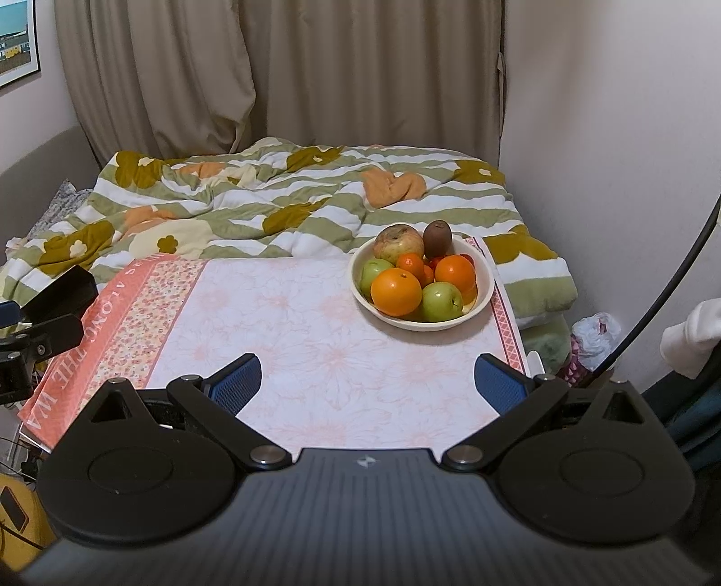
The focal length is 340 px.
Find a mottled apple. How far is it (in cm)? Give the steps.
Position in the image: (399, 243)
Edges: (372, 248), (422, 238)
Apparent span = sqrt((422 - 372)**2 + (248 - 238)**2) = 51 px
Real span ~ 7.1 cm
Distance = focal length * real span / apparent span = 340 * 7.1 / 51 = 47.3 cm
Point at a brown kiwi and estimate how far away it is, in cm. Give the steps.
Position in the image: (437, 238)
Edges: (423, 241), (452, 237)
Apparent span = sqrt((452 - 423)**2 + (241 - 237)**2) = 29 px
Real span ~ 4.3 cm
Distance = focal length * real span / apparent span = 340 * 4.3 / 29 = 50.4 cm
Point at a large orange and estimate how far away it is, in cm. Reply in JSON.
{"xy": [397, 291], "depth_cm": 38.1}
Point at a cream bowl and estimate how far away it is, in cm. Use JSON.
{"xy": [489, 289], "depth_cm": 42.5}
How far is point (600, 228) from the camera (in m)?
0.744
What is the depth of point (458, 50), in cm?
119.2
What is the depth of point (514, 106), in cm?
114.2
